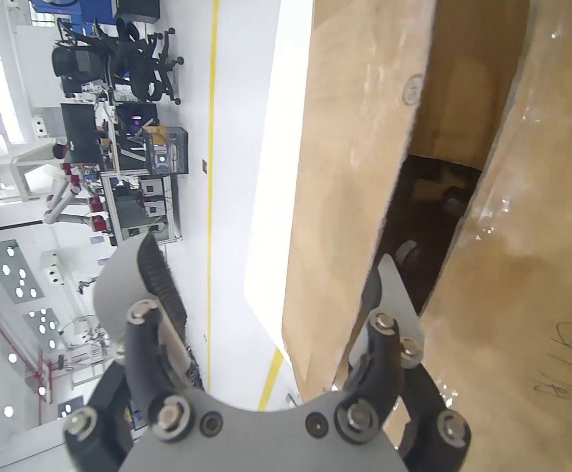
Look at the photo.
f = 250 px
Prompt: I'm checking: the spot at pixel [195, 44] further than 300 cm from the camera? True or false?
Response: False.

